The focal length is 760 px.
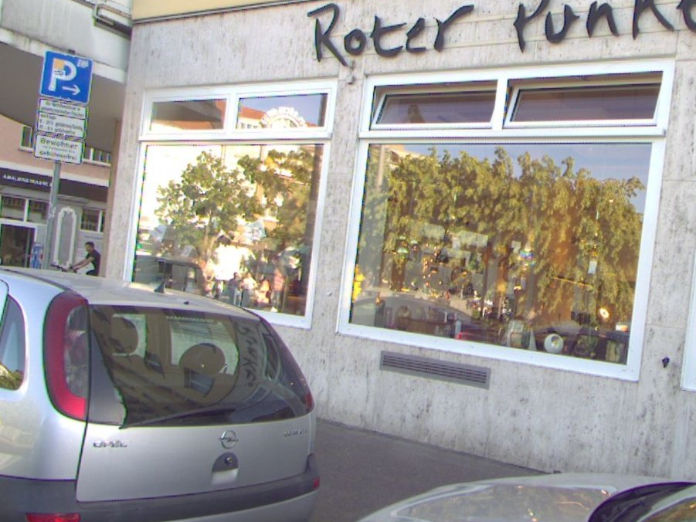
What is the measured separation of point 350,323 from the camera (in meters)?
7.99

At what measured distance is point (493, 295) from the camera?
70.3 ft

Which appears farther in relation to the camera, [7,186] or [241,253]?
[7,186]

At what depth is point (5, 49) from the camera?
992 centimetres

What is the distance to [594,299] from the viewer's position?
894 inches

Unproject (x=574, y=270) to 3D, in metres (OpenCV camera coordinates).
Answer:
(3.78, 0.14, 12.36)

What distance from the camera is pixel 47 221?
2738cm

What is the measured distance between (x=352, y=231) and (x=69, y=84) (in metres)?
2.95

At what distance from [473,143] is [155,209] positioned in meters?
5.02

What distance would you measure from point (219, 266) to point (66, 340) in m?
6.30

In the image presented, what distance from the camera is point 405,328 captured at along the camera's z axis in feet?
28.8

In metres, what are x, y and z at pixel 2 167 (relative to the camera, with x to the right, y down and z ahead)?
(-10.61, -2.74, 26.32)

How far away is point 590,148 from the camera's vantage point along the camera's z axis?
21.9 ft

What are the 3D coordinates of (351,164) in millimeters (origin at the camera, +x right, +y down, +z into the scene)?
(67, -955, 8096)

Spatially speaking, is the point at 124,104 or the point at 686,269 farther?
the point at 124,104

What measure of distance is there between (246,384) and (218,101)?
6.48m

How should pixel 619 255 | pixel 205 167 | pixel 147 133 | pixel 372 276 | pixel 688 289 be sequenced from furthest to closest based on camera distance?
pixel 619 255
pixel 205 167
pixel 147 133
pixel 372 276
pixel 688 289

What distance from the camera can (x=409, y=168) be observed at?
16.0 metres

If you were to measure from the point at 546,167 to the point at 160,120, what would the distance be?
215 inches

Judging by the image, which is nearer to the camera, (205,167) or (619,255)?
(205,167)

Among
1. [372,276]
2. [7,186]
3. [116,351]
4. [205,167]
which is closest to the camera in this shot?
[116,351]

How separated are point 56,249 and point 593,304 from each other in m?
17.6

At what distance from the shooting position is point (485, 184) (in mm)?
16659
